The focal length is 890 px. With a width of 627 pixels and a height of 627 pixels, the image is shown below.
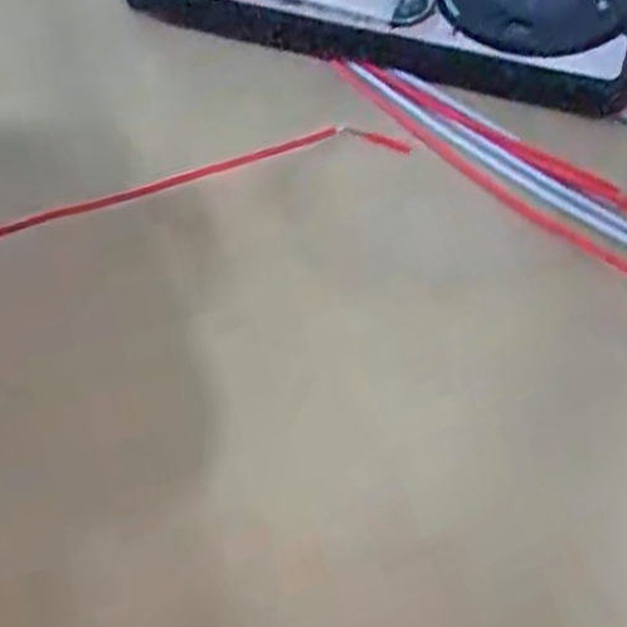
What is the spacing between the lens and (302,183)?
0.246 meters

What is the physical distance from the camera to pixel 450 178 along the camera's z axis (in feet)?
0.804

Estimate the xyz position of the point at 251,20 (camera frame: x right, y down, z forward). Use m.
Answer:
(-0.020, -0.093, 0.281)

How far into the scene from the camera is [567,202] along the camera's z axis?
23.8 cm

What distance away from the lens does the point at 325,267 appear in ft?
0.763

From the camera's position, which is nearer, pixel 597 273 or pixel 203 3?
pixel 597 273

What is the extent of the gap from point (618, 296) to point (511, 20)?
0.096m

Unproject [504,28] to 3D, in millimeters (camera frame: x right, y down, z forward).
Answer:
(57, -85, 259)

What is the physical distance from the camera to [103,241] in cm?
24.0

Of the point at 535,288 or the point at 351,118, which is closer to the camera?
the point at 535,288

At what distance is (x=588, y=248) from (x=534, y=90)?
0.059 metres

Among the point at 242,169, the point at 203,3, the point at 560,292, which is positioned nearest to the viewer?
the point at 560,292

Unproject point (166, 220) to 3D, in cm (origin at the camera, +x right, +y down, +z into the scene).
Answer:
(-3.9, -2.5, 23.9)

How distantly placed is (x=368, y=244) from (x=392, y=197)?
0.019m

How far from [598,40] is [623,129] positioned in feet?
0.091

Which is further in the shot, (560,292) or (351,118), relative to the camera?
(351,118)

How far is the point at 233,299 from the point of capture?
22.9cm

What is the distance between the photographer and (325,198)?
0.243 m

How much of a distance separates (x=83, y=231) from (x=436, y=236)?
0.307ft

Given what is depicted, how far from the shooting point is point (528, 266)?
0.749 ft

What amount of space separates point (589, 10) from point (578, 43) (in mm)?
17

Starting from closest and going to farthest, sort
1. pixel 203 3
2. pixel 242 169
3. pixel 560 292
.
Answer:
1. pixel 560 292
2. pixel 242 169
3. pixel 203 3

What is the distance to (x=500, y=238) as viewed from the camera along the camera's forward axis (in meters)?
0.233
